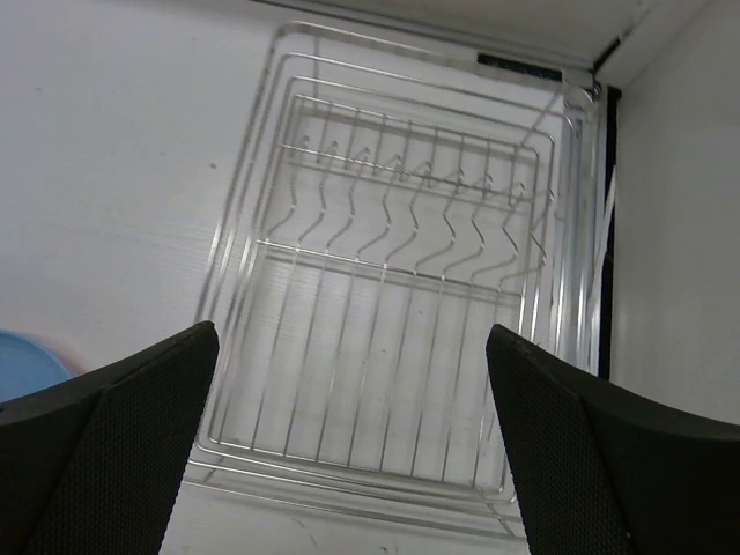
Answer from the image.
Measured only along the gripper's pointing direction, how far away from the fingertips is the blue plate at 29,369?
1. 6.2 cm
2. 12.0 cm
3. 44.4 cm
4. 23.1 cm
2
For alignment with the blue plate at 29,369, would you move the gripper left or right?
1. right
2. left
2
